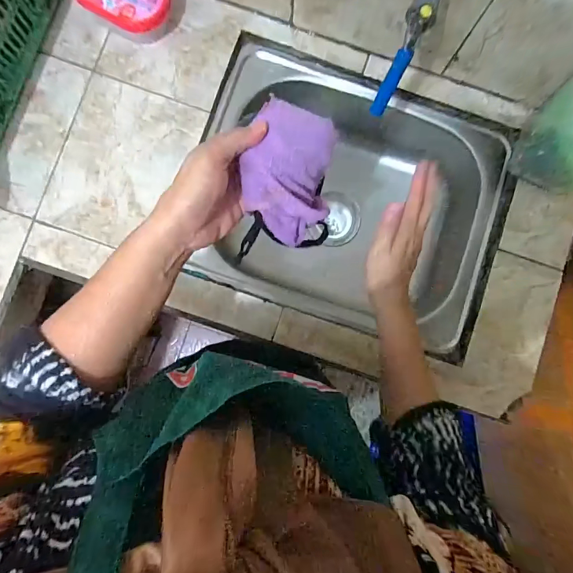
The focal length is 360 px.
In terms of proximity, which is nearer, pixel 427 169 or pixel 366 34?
pixel 427 169

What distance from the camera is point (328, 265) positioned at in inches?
28.74

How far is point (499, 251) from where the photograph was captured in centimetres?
56.4

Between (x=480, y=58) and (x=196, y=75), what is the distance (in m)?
0.425

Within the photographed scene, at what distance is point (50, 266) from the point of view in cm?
54.5

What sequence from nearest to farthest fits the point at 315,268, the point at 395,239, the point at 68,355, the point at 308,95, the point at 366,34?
the point at 68,355
the point at 395,239
the point at 366,34
the point at 308,95
the point at 315,268

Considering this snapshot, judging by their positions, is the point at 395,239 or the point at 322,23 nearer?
the point at 395,239

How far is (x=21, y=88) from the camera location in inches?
21.85

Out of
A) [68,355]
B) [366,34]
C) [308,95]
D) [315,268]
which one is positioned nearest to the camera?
[68,355]

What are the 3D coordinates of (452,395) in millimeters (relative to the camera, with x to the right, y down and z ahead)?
(257, 168, 559)

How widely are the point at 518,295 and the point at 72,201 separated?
0.699 metres

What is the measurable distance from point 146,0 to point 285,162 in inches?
16.74

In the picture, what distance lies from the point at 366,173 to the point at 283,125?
428 mm

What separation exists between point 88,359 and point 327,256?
0.517 meters

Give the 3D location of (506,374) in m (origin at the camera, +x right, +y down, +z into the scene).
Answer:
(0.338, 0.135, 0.554)

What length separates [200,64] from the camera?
573 millimetres

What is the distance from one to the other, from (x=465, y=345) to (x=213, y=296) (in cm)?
39.9

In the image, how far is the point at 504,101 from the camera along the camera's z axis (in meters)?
0.576

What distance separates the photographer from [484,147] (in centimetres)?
57.5

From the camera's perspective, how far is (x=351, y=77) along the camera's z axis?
603 mm

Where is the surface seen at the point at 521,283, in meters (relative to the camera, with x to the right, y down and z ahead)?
(0.361, -0.005, 0.556)

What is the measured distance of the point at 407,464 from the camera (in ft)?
1.217

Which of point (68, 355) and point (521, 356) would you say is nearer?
point (68, 355)
